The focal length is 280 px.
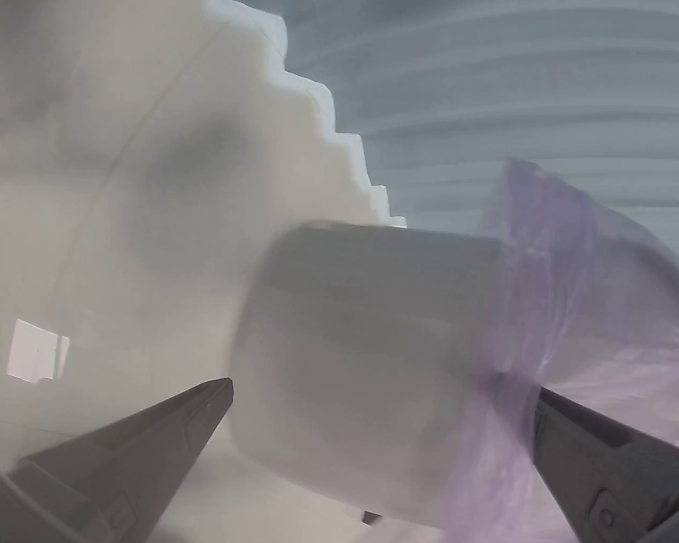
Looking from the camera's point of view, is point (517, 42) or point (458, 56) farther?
point (458, 56)

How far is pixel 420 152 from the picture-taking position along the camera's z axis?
2.335ft

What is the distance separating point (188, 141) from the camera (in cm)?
39.1

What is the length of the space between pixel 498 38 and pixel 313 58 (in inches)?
14.47

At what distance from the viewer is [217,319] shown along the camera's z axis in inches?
18.58

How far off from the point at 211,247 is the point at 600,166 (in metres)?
0.890

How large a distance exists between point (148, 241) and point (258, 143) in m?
0.288

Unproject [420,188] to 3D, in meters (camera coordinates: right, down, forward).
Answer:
(0.268, -0.272, 0.866)

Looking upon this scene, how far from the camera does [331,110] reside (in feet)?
2.165

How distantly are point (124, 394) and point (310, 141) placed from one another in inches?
25.16

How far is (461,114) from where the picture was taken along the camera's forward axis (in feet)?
1.665

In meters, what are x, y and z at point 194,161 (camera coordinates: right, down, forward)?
(-0.241, -0.176, 0.406)

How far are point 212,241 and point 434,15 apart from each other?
0.532 m

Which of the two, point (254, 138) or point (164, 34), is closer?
point (164, 34)

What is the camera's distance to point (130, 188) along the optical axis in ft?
1.073

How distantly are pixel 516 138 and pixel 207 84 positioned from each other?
0.701 meters

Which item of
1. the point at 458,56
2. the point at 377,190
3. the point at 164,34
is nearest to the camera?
the point at 164,34

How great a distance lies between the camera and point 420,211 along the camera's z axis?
914 millimetres

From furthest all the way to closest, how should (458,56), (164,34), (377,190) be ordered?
1. (377,190)
2. (458,56)
3. (164,34)

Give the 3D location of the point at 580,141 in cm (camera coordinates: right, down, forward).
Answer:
(58.8, -30.5, 48.4)

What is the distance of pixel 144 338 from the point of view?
0.361 meters

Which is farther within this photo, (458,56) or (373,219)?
(373,219)

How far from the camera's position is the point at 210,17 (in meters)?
0.362
